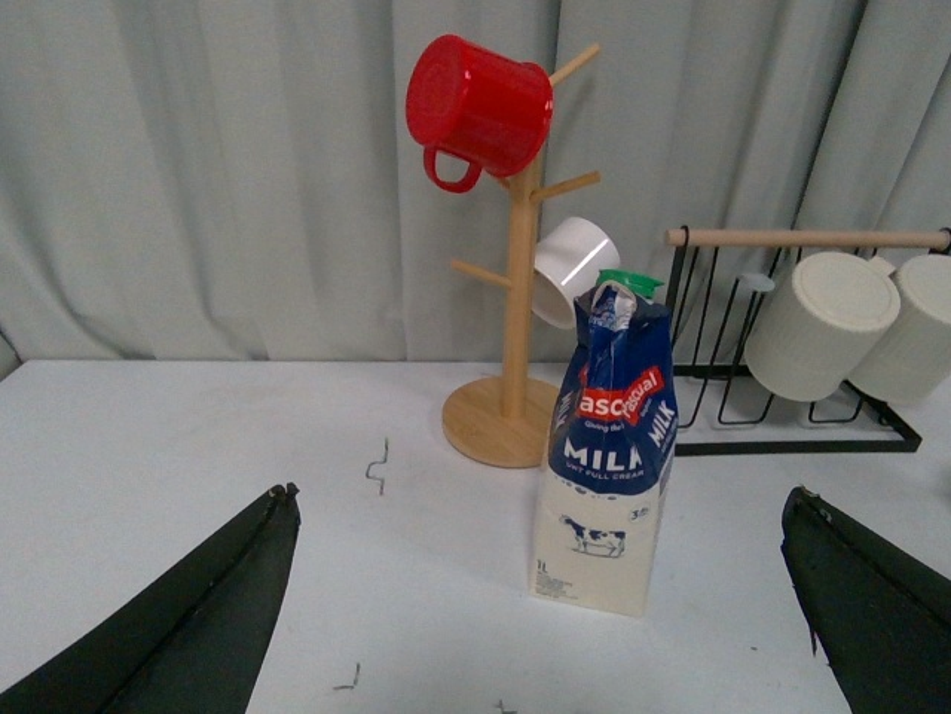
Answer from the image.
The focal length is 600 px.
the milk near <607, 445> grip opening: 0.070 m.
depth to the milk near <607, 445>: 0.299 m.
